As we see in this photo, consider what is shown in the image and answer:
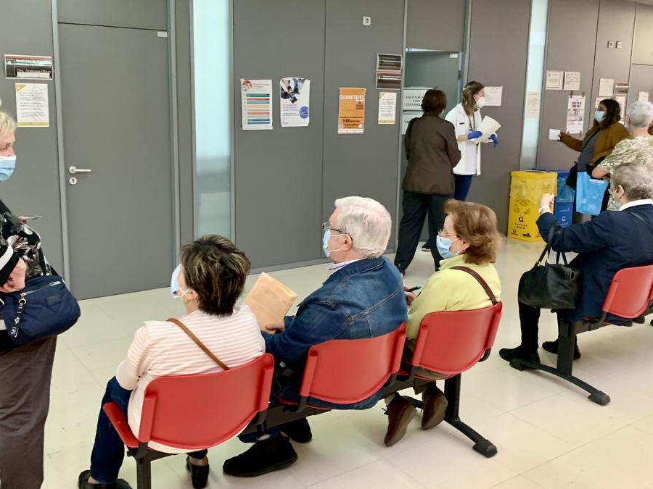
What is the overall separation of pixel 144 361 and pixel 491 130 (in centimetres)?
541

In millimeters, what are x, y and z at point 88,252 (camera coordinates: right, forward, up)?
(-1836, 5196, -62)

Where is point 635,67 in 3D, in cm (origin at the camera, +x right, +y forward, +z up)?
(414, 915, 238)

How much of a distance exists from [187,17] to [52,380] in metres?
3.03

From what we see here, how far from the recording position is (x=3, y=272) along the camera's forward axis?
2.04m

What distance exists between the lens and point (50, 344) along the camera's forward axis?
88.9 inches

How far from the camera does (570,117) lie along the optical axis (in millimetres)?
8562

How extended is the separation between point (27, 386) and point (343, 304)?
111 cm

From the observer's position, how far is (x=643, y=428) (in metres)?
3.29

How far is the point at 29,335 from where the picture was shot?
2072 millimetres

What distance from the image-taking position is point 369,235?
2558mm

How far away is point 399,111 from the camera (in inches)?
267

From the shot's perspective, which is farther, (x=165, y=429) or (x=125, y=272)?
(x=125, y=272)

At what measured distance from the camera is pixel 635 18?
353 inches

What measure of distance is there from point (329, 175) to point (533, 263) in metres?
2.24

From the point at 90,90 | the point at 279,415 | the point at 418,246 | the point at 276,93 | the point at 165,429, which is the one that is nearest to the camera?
the point at 165,429

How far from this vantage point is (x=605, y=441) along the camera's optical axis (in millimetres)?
3150

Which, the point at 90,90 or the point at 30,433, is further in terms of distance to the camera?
the point at 90,90

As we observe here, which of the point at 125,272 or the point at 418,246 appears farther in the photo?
the point at 418,246

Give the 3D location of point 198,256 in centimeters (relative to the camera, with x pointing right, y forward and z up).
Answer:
(-41, 215, -4)

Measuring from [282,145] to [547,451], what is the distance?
3.77 metres

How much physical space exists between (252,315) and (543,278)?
191cm

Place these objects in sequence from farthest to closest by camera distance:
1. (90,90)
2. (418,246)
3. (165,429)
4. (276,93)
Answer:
1. (418,246)
2. (276,93)
3. (90,90)
4. (165,429)
